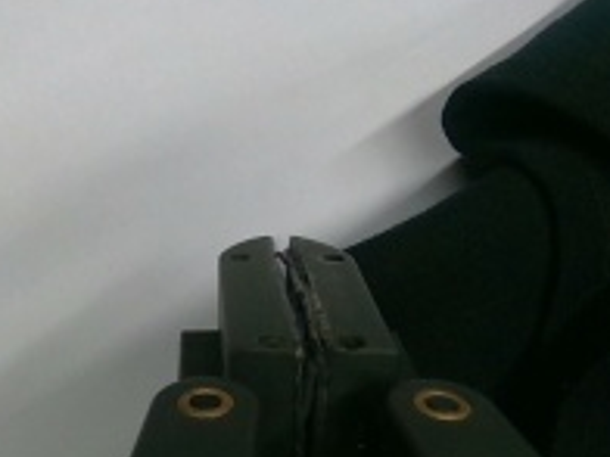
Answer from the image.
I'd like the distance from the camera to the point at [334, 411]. around 8.2 cm
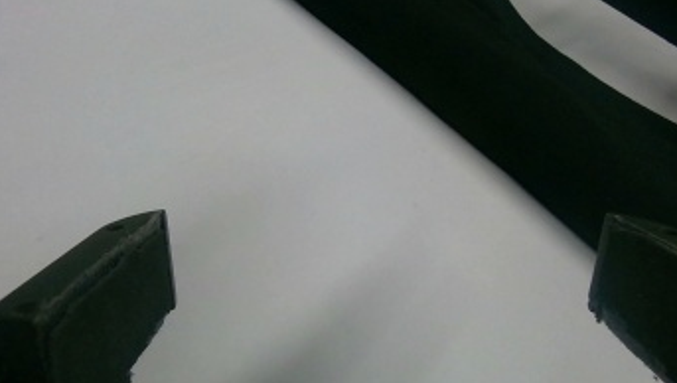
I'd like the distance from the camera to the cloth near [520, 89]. around 25.3 cm
